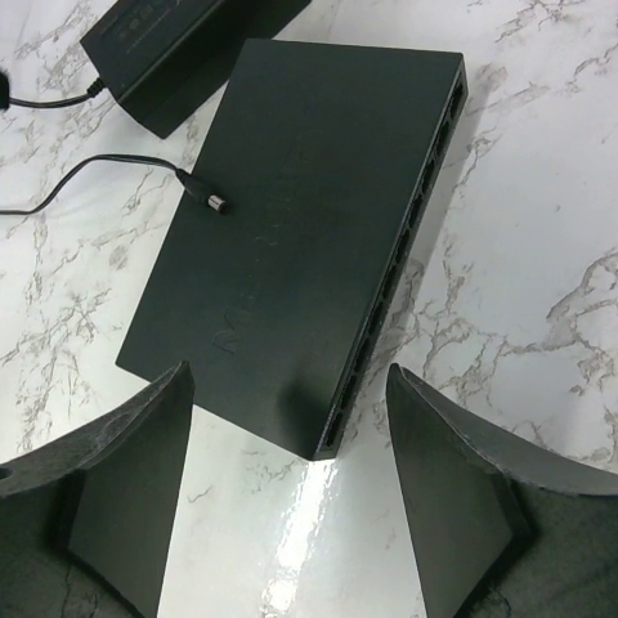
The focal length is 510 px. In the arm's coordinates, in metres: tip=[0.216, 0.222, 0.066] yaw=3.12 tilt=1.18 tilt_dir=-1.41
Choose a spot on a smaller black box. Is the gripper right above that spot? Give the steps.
Smaller black box: pixel (161, 54)
Where the gripper would land: (326, 392)
Gap right in the picture ≈ -0.070 m
Gap up in the picture ≈ 0.158 m
Picture right, in the arm's axes = (cos(yaw), sin(yaw)) = (cos(3.12), sin(3.12)) = (-1.000, 0.022)
Picture up, in the arm's axes = (-sin(yaw), cos(yaw)) = (-0.022, -1.000)
Move = gap right · picture right + gap up · picture up = -0.070 · (-1.000, 0.022) + 0.158 · (-0.022, -1.000) = (0.067, -0.160) m
New position = tip + move = (0.216, 0.222) + (0.067, -0.160) = (0.283, 0.062) m
Length of the move = √(0.067² + (-0.160)²) = 0.173 m
Lined up (within 0.02 m)? 0.173 ≥ 0.02, so no
